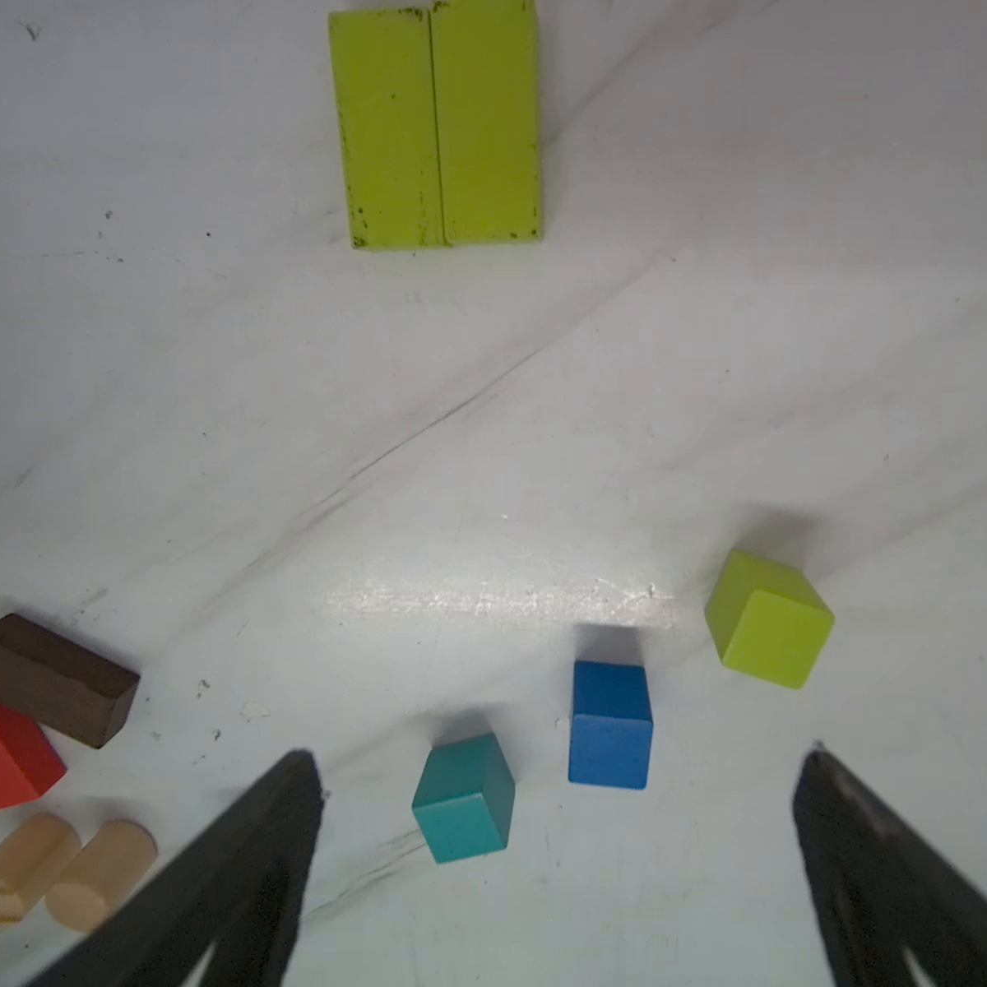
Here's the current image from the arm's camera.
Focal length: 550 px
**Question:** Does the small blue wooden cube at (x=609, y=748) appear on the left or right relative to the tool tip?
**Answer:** Confirmed: right.

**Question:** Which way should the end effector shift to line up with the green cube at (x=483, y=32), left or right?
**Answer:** Should be left.

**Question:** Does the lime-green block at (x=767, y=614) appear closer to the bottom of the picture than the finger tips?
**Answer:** No.

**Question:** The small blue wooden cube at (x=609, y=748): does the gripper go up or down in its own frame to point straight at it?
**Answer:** It's down.

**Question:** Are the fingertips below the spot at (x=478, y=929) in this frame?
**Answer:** No.

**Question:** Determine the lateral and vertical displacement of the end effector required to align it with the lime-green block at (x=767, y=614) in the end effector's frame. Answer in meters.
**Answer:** Move 0.073 meters to the right and 0.037 meters down.

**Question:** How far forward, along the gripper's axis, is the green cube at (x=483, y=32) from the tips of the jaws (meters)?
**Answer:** Close to 0.130 meters.

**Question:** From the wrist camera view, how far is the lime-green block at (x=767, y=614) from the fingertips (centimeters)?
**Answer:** Around 11.6 centimeters, I'd say.

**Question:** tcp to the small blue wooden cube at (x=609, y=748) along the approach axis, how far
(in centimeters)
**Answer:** 7.8 centimeters.

